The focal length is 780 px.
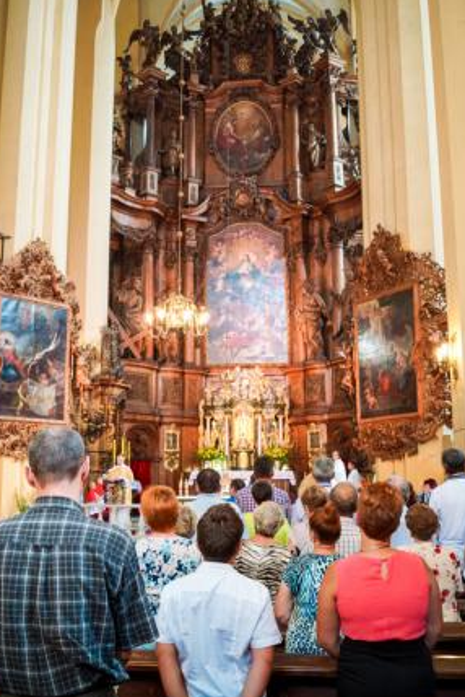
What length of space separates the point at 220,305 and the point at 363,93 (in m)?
8.55

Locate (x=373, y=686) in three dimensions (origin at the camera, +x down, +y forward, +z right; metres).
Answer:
(1.13, 2.64, 0.47)

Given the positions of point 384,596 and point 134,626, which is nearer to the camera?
point 134,626

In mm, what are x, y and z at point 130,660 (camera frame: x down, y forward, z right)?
(1372, 3470, -449)

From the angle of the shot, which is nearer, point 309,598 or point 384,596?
point 384,596

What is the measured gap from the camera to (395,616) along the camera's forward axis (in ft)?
8.57

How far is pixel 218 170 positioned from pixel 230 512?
2065 centimetres

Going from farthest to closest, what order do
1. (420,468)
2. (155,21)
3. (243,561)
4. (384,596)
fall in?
(155,21) → (420,468) → (243,561) → (384,596)

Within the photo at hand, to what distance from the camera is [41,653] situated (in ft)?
7.01

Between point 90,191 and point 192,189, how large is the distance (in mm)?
5560

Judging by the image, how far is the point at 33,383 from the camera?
1200 cm

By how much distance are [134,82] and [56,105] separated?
1053 cm

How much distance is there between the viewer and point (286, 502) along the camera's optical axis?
9.58 metres

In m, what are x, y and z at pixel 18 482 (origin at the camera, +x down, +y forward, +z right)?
(2.00, 11.62, -3.19)

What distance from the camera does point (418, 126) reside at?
498 inches

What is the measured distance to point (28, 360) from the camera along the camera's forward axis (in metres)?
12.0

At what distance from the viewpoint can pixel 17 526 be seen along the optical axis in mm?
2211

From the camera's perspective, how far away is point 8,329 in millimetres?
11786

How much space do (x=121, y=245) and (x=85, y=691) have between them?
65.5 feet

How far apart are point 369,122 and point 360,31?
2.18m

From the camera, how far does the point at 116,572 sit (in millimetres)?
2177

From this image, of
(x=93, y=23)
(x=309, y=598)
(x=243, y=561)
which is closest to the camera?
(x=309, y=598)

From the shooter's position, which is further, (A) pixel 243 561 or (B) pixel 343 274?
(B) pixel 343 274
